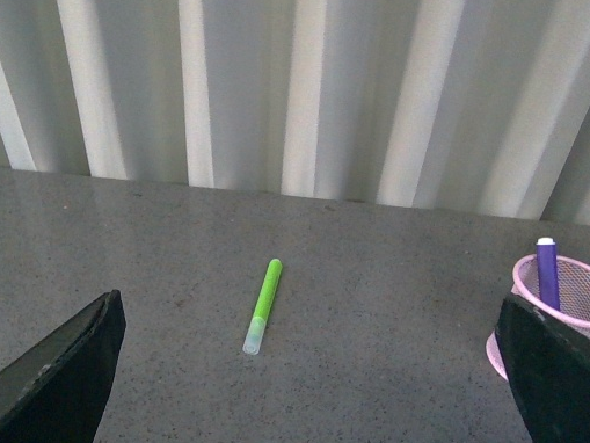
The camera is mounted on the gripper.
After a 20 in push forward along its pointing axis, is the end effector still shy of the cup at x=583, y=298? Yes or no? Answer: no
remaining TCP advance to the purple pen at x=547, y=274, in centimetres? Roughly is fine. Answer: 25 cm.
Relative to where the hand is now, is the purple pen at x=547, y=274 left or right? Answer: Going by the photo, right.
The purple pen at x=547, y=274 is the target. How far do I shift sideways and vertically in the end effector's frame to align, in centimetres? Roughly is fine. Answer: Move the gripper 24 cm right and 18 cm down.
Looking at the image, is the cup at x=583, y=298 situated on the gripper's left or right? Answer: The cup at x=583, y=298? right.
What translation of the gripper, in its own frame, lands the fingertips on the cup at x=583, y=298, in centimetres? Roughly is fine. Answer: The hand-frame displacement from the fingertips to the cup at x=583, y=298 is 29 cm right, 21 cm down and 25 cm forward.
